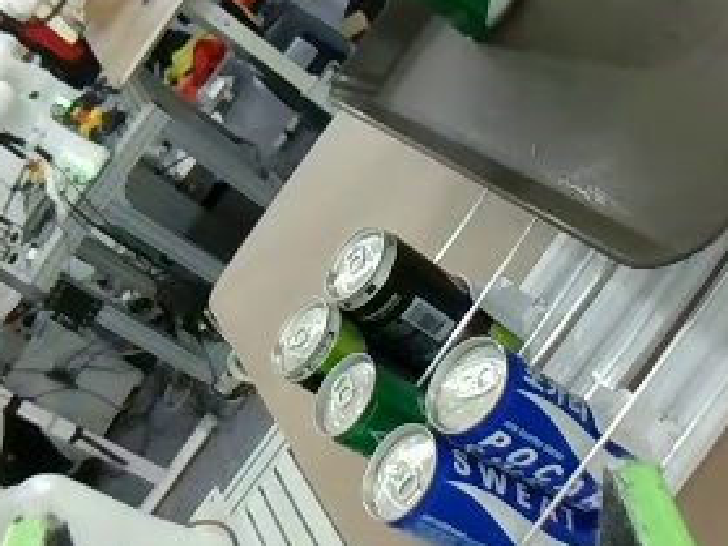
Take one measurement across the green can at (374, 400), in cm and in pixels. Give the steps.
Physical size: about 4.7 cm
Opposite edges: (347, 446), (391, 372)
Size in pixels = sqrt((391 - 347)^2 + (446 - 372)^2) = 86 px
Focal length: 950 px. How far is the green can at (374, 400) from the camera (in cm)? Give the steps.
Distance = focal length * physical size / size in pixels = 950 * 4.7 / 86 = 51.9 cm
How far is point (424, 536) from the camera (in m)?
0.46
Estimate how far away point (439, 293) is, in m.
0.58
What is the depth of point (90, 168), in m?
2.42
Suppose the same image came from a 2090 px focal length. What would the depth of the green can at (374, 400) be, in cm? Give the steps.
Distance = focal length * physical size / size in pixels = 2090 * 4.7 / 86 = 114.2 cm
